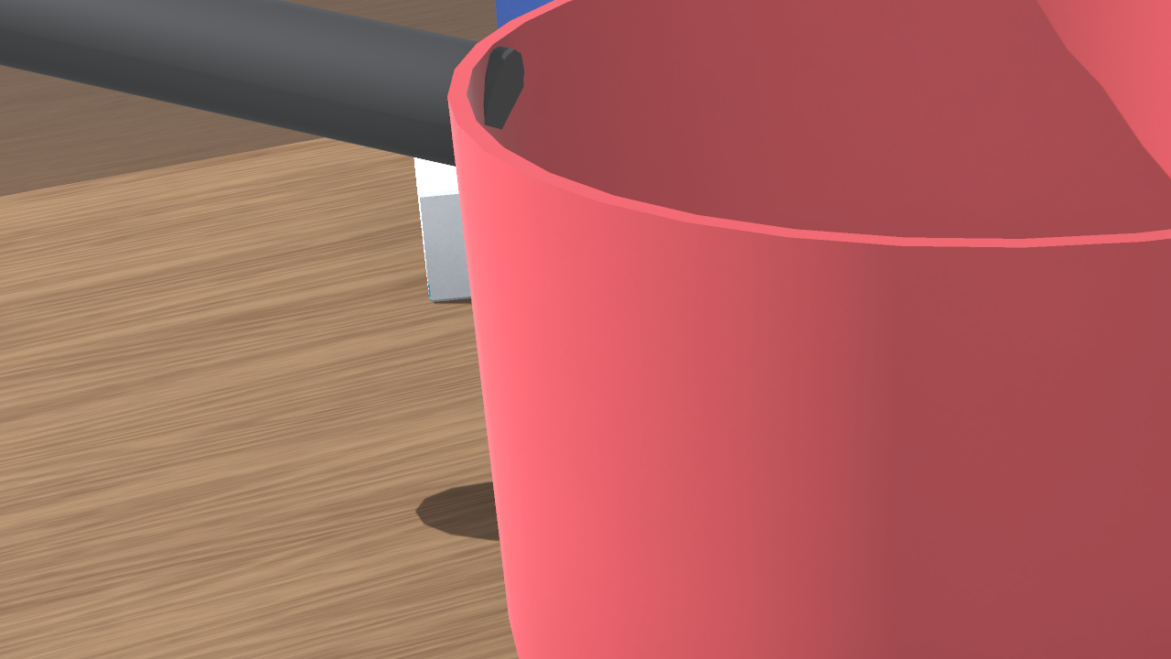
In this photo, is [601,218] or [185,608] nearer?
[601,218]

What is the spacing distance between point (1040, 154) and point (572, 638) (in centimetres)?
15.7

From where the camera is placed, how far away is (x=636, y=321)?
0.296 meters

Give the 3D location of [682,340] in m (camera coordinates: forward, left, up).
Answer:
(0.291, -0.013, -0.002)

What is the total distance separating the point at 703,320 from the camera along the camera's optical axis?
0.288 m

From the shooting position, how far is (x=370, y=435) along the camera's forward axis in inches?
17.74

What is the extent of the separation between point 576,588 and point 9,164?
3.447 meters

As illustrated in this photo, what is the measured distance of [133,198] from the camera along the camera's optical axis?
600mm

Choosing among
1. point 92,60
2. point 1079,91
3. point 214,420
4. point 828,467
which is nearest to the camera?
point 828,467

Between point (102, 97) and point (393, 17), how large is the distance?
0.667 metres

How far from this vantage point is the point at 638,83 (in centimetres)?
41.0

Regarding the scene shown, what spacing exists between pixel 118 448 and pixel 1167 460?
0.798ft

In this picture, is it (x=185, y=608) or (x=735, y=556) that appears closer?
(x=735, y=556)

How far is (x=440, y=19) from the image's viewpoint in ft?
14.168

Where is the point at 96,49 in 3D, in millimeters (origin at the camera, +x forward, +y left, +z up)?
(377, 85, 49)

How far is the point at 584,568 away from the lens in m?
0.325

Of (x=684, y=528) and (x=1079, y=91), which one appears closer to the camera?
(x=684, y=528)

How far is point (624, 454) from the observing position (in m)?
0.307

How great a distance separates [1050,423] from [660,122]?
0.506 feet

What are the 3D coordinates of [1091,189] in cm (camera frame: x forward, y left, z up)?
(43.1, -10.0, 2.8)

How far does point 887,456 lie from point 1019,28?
16.6 centimetres

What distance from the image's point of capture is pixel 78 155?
364.8 centimetres

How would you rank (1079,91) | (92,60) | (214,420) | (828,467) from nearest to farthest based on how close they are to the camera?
1. (828,467)
2. (92,60)
3. (1079,91)
4. (214,420)
